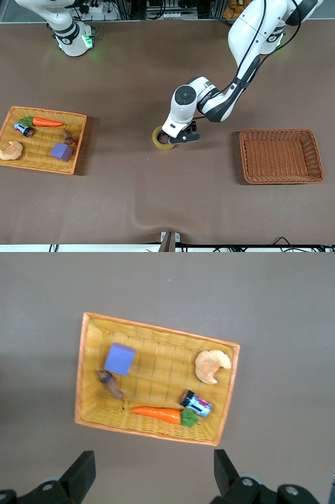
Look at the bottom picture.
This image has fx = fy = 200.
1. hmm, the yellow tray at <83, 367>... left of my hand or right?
Left.
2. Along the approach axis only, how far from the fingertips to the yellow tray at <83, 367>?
About 34 cm.
